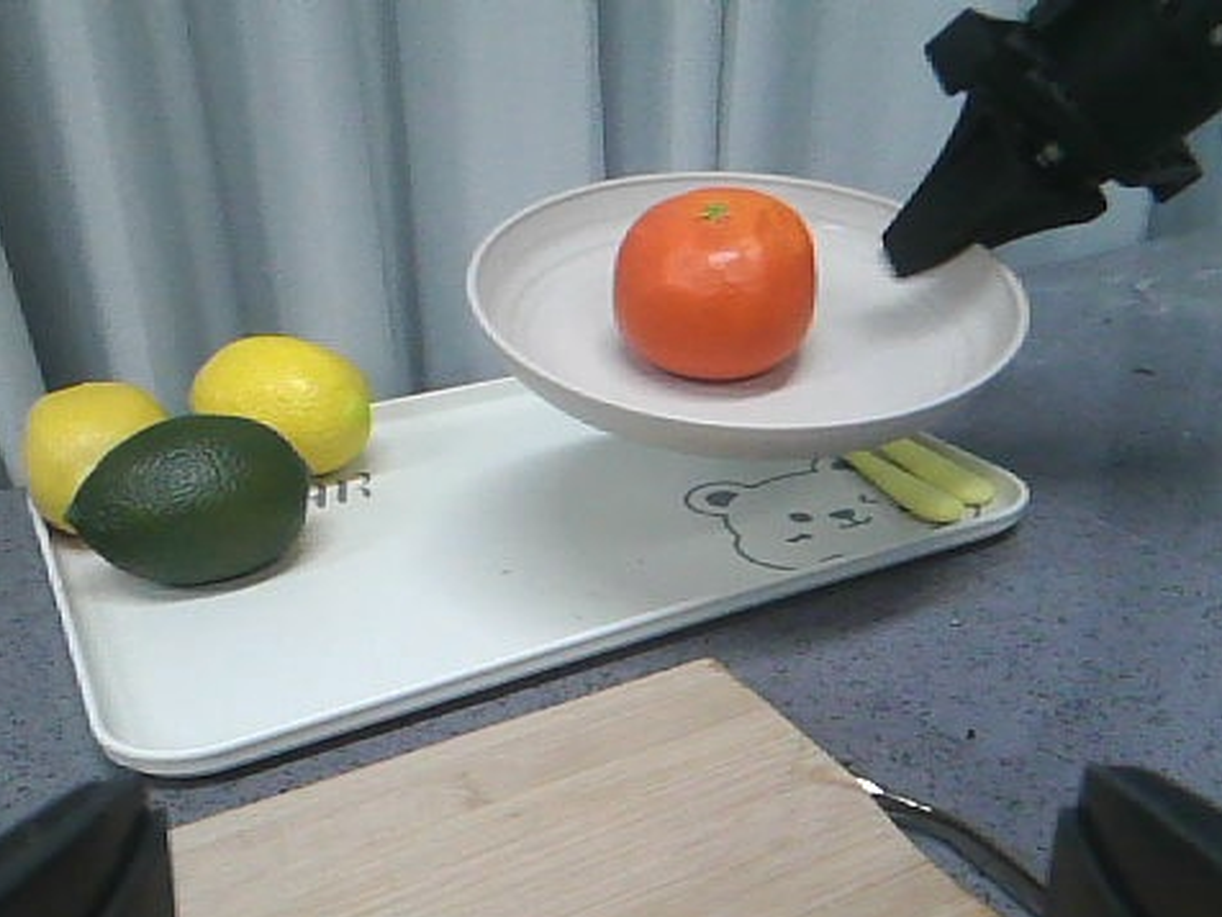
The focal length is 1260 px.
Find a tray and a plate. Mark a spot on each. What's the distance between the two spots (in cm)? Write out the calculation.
Tray: pixel (507, 540), depth ≈ 51.2 cm
Plate: pixel (894, 358), depth ≈ 46.9 cm
Difference across the image ≈ 16.1 cm
Depth difference = 51.2 - 46.9 = 4.3 cm
Straight-line distance = √(difference across the image² + depth difference²) = √(16.1² + 4.3²) = 16.7 cm
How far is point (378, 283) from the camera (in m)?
0.646
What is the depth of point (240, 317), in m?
0.653
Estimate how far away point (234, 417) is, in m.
0.479
